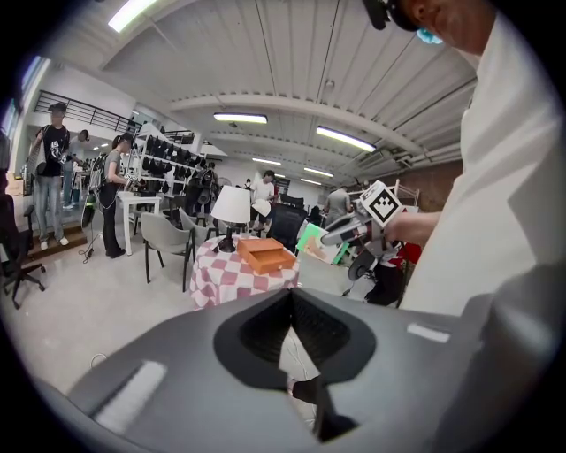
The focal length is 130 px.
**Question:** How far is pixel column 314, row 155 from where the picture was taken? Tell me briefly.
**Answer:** 397 centimeters from the camera.

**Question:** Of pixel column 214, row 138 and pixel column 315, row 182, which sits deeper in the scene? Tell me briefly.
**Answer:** Pixel column 315, row 182, it's more distant.

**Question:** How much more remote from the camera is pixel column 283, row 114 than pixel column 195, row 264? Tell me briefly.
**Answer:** Approximately 170 centimeters.

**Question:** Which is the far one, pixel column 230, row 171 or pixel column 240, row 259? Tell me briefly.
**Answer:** Pixel column 230, row 171 sits farther back.

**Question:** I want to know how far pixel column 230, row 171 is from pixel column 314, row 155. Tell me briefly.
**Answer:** approx 315 centimeters

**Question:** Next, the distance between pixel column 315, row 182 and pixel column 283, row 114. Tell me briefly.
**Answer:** 287 centimeters

